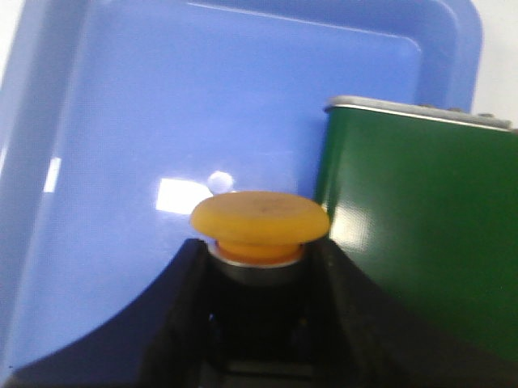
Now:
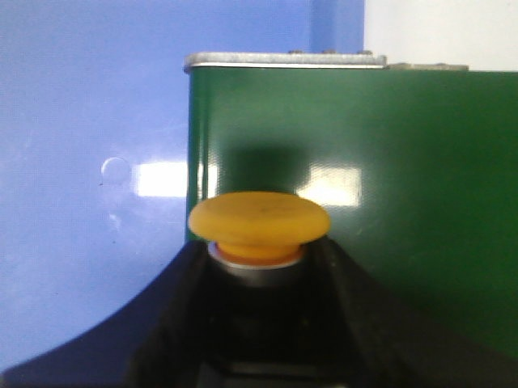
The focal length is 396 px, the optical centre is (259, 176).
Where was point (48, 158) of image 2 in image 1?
[160, 163]
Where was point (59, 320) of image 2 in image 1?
hidden
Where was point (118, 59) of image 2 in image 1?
[238, 84]
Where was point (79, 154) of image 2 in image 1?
[189, 164]
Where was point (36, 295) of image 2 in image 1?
[127, 288]
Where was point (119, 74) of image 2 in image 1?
[236, 98]
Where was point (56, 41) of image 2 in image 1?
[184, 60]
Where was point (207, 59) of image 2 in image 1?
[353, 102]
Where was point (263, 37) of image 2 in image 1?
[372, 84]
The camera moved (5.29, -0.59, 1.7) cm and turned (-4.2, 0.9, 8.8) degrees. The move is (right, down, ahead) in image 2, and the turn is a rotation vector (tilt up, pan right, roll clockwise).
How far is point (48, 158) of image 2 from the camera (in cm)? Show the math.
Same point in image 1: (160, 163)
Lens distortion: small
Without the rotation = (160, 163) rotated by (4.2, -0.9, -8.8) degrees = (150, 150)
Shift in x = 150 - 48 = 102 px
Pixels from centre = 150 - 259 = -109 px
Depth = (focal length × move right - pixels from centre × move ahead) / shift = (396 × 5.29 - (-109) × 1.7) / 102 = (2094.84 - (-185.3)) / 102 = 2280.14 / 102 = 22.4 cm
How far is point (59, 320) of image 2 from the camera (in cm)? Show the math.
Same point in image 1: hidden, so can't triangulate
Depth by eye ≈ 22.6 cm
